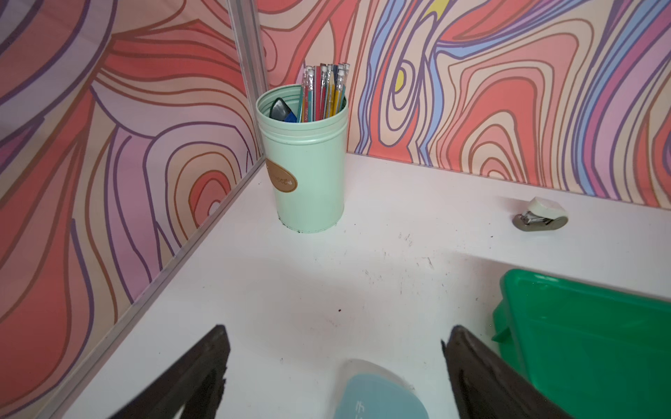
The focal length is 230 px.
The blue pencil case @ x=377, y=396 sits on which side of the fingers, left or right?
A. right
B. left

A.

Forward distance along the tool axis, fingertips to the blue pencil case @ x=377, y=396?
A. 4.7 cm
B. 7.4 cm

A.

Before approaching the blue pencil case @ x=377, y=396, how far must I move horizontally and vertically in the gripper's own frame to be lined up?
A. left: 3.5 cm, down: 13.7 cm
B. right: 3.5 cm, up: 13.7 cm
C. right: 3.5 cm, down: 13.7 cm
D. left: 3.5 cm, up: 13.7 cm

C.

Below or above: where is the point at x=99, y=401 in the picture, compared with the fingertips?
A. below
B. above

A.

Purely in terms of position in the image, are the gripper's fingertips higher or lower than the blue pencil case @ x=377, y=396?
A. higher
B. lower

A.

